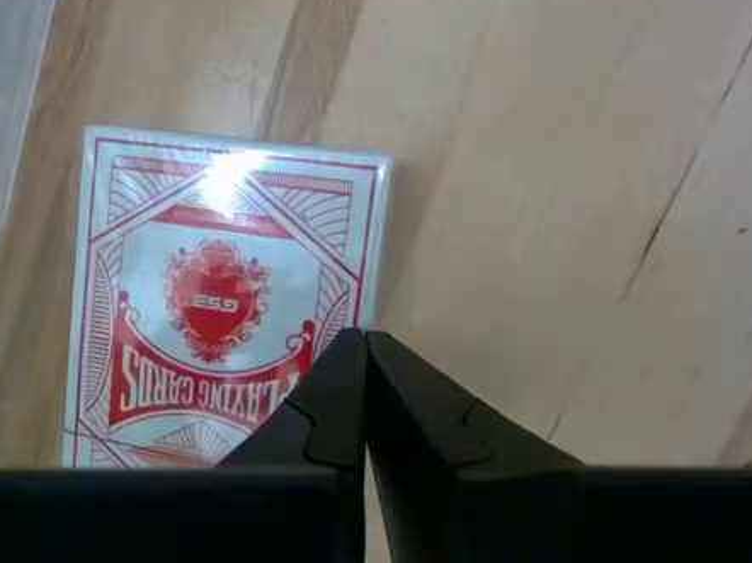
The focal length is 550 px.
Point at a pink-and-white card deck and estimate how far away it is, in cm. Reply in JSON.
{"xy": [232, 225], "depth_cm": 12.3}
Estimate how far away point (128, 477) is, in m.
0.035
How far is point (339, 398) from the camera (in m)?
0.075
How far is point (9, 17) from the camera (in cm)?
13.8
